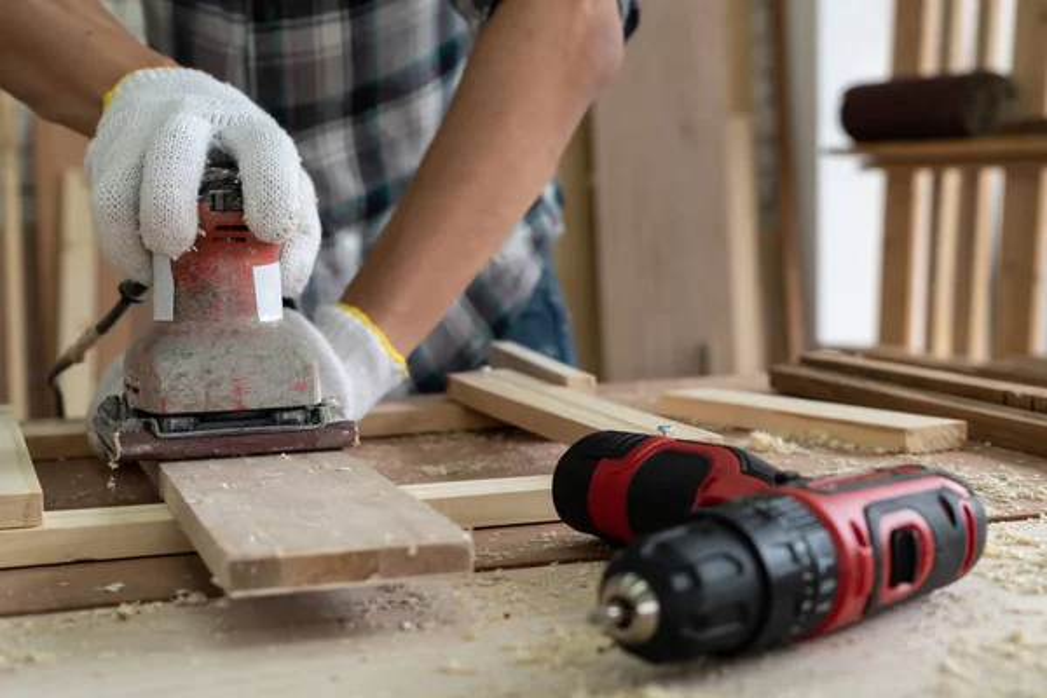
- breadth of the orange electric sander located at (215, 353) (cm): 10.8
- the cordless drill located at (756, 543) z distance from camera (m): 0.623
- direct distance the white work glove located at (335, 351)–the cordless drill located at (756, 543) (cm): 37.9
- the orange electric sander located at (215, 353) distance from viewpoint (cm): 81.4
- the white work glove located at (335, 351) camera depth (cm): 95.5
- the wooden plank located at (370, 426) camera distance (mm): 980
